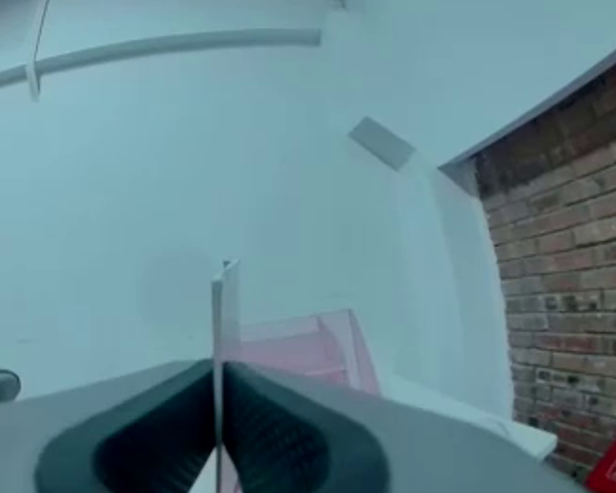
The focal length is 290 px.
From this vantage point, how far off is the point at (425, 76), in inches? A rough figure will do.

34 inches

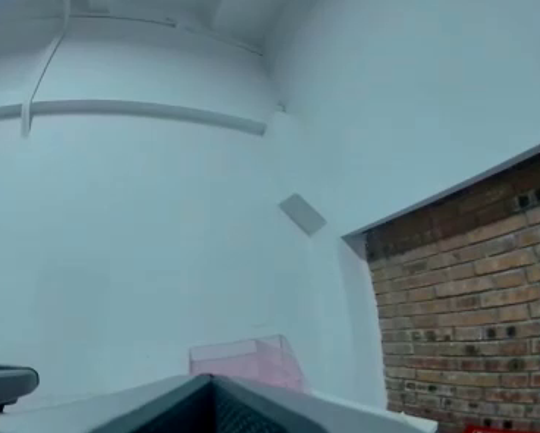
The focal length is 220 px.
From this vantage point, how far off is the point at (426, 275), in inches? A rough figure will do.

33 inches

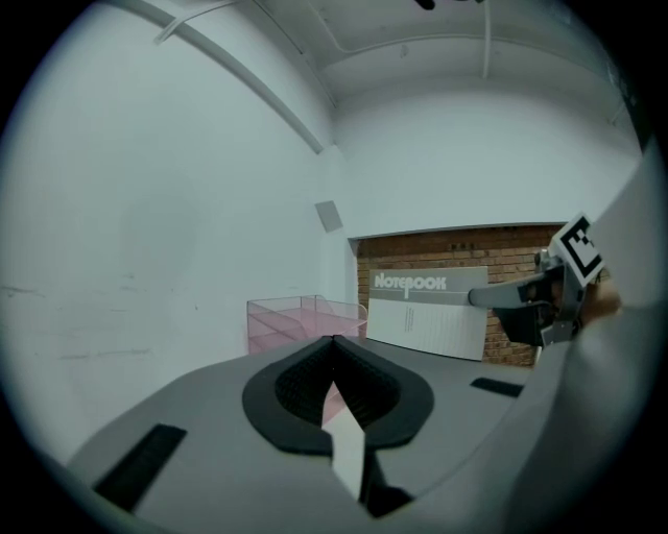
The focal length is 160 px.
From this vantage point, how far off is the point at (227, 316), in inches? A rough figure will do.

19 inches

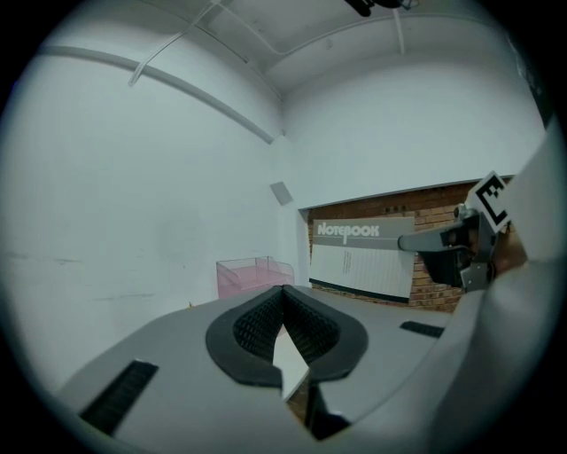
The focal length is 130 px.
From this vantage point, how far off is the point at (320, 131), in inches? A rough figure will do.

43 inches

